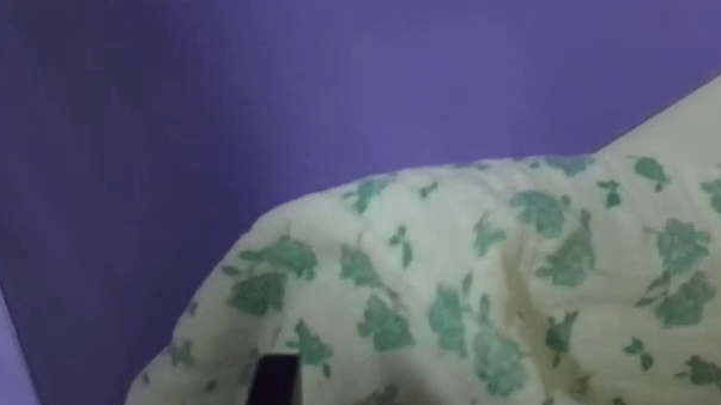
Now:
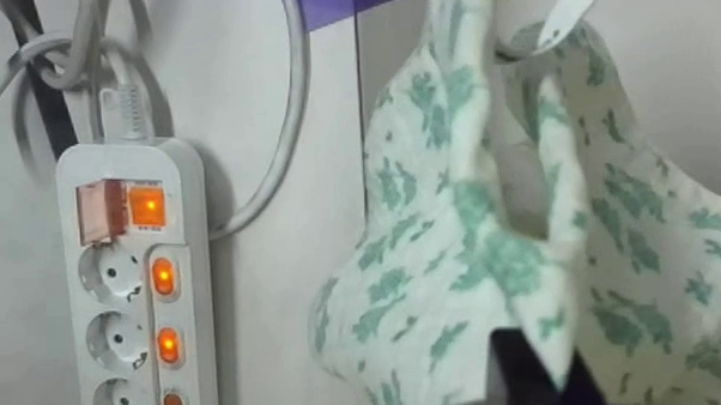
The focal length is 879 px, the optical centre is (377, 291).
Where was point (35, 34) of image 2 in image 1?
out of view
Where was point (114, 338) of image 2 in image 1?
out of view
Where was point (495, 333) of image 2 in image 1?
moved
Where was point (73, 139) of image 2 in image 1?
out of view
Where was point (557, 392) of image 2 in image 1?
on the gripper
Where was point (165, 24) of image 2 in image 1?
out of view
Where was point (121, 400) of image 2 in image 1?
out of view
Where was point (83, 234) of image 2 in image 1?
out of view
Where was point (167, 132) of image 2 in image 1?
out of view
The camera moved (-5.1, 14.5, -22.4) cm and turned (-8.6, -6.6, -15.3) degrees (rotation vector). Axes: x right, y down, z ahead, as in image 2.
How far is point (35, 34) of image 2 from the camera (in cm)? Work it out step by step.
Match in image 1: out of view, so can't triangulate
Depth by eye ≈ 52.0 cm
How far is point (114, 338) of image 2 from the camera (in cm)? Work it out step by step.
Match in image 1: out of view, so can't triangulate
Depth by eye ≈ 53.4 cm
